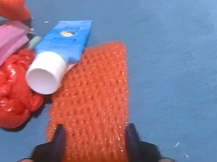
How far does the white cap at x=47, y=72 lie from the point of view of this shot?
approximately 13.2 cm
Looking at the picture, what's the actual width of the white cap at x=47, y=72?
approximately 2.7 cm
